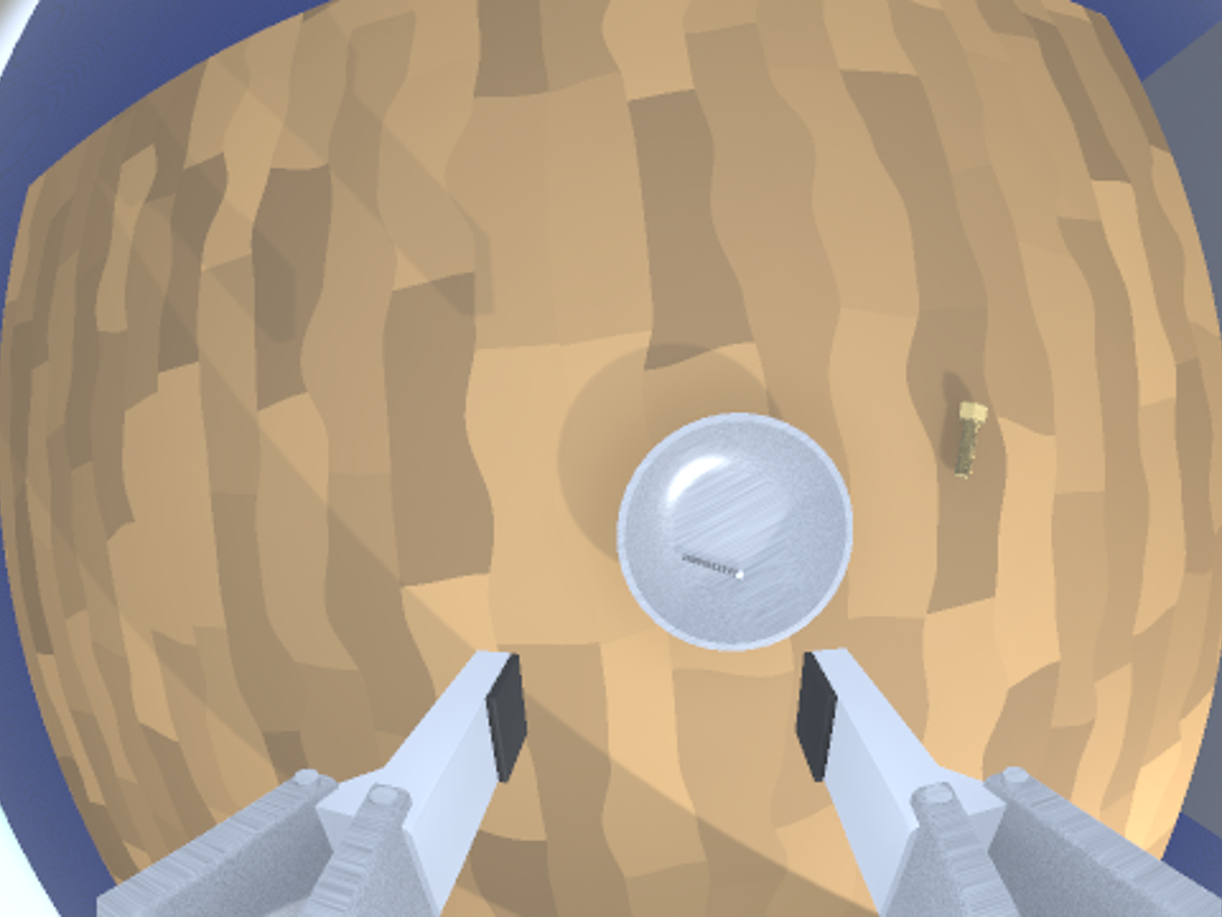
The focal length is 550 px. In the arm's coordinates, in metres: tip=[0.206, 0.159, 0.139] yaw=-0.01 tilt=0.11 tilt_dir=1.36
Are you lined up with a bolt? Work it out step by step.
Bolt: at (714, 566)
Where the gripper would land: (656, 615)
Offset right in the picture ≈ 0.024 m
Offset up in the picture ≈ 0.015 m
Picture right, in the arm's axes = (cos(yaw), sin(yaw)) = (cos(-0.01), sin(-0.01)) = (1.000, -0.010)
Picture up, in the arm's axes = (-sin(yaw), cos(yaw)) = (0.010, 1.000)
Move = offset right * picture right + offset up * picture up = 0.024 * (1.000, -0.010) + 0.015 * (0.010, 1.000) = (0.024, 0.015) m
New position = tip + move = (0.206, 0.159) + (0.024, 0.015) = (0.230, 0.174) m
Length of the move = sqrt(0.024^2 + 0.015^2) = 0.028 m
Lined up (within 0.02 m)? 0.028 >= 0.02, so no
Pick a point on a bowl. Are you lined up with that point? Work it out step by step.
Bowl: at (734, 520)
Where the gripper would land: (656, 615)
Offset right in the picture ≈ 0.033 m
Offset up in the picture ≈ 0.033 m
Picture right, in the arm's axes = (cos(yaw), sin(yaw)) = (cos(-0.01), sin(-0.01)) = (1.000, -0.010)
Picture up, in the arm's axes = (-sin(yaw), cos(yaw)) = (0.010, 1.000)
Move = offset right * picture right + offset up * picture up = 0.033 * (1.000, -0.010) + 0.033 * (0.010, 1.000) = (0.033, 0.033) m
New position = tip + move = (0.206, 0.159) + (0.033, 0.033) = (0.239, 0.192) m
Length of the move = sqrt(0.033^2 + 0.033^2) = 0.047 m
Lined up (within 0.02 m)? 0.047 >= 0.02, so no
